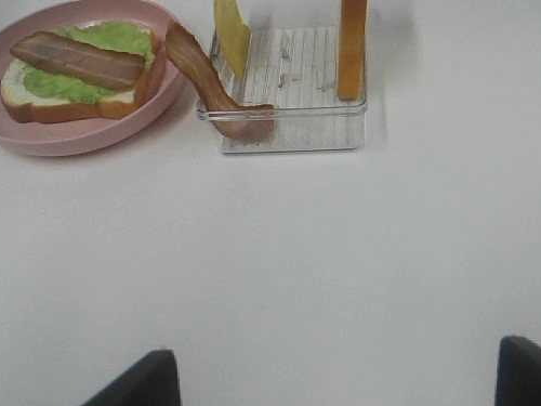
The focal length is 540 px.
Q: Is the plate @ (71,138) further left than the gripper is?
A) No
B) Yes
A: B
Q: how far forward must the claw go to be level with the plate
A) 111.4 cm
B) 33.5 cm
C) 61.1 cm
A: B
